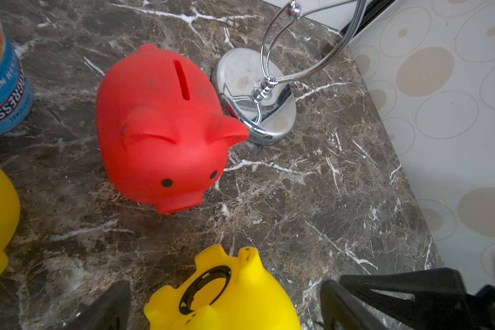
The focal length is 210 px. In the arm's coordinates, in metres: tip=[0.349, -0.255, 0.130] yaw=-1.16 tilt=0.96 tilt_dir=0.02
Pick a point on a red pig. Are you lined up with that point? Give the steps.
Red pig: pixel (161, 126)
Spot straight below the gripper: (164, 279)
Error right in the picture ~ -0.036 m
Error up in the picture ~ 0.077 m
Picture right, in the arm's axes = (cos(yaw), sin(yaw)) = (cos(-1.16), sin(-1.16)) = (0.399, -0.917)
Picture up, in the arm's axes = (-sin(yaw), cos(yaw)) = (0.917, 0.399)
Move = error right * picture right + error up * picture up = -0.036 * (0.399, -0.917) + 0.077 * (0.917, 0.399) = (0.056, 0.064) m
Target = tip + move = (0.349, -0.255) + (0.056, 0.064) = (0.405, -0.191) m
Distance to move = sqrt(0.056**2 + 0.064**2) = 0.085 m
Lined up (within 0.02 m)? 0.085 >= 0.02, so no
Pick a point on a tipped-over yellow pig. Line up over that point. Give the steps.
Tipped-over yellow pig: pixel (229, 328)
Spot straight below the gripper: (164, 279)
Error right in the picture ~ 0.017 m
Error up in the picture ~ -0.021 m
Picture right, in the arm's axes = (cos(yaw), sin(yaw)) = (cos(-1.16), sin(-1.16)) = (0.399, -0.917)
Picture up, in the arm's axes = (-sin(yaw), cos(yaw)) = (0.917, 0.399)
Move = error right * picture right + error up * picture up = 0.017 * (0.399, -0.917) + (-0.021) * (0.917, 0.399) = (-0.012, -0.024) m
Target = tip + move = (0.349, -0.255) + (-0.012, -0.024) = (0.337, -0.279) m
Distance to move = sqrt((-0.012)**2 + (-0.024)**2) = 0.027 m
Lined up to begin with (within 0.02 m)? 0.027 >= 0.02, so no
